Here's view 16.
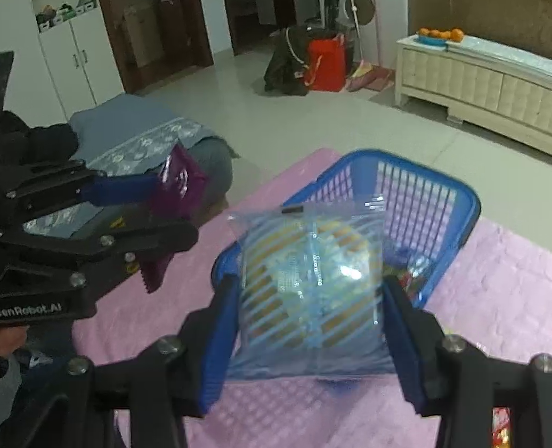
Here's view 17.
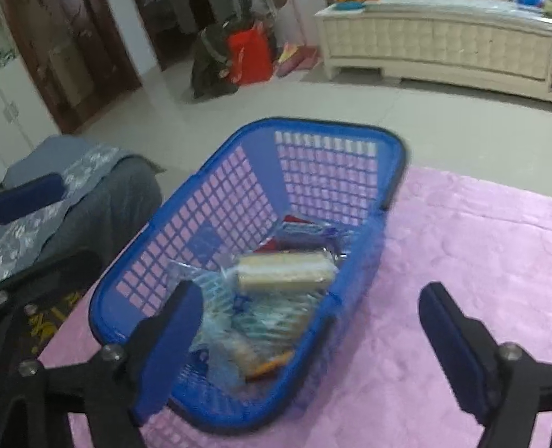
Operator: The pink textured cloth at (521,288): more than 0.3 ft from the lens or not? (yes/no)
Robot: Yes
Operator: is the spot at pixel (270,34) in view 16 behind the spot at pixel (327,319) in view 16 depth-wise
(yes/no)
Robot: Yes
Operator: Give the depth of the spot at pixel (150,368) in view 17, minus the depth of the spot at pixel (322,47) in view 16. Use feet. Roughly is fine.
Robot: -5 ft
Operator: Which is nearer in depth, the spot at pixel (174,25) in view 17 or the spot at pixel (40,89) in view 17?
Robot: The spot at pixel (40,89) in view 17
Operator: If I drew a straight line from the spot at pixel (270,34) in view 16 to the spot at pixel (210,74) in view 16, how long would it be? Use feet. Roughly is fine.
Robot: 4 ft
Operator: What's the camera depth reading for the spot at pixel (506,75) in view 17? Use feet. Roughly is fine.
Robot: 3 ft
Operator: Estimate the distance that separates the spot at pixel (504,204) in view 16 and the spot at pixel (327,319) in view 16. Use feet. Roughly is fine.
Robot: 4 ft
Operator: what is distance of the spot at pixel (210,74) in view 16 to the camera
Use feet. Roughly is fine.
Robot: 8 ft
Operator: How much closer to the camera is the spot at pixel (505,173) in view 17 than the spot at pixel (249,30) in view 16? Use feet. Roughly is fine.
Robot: 7 ft
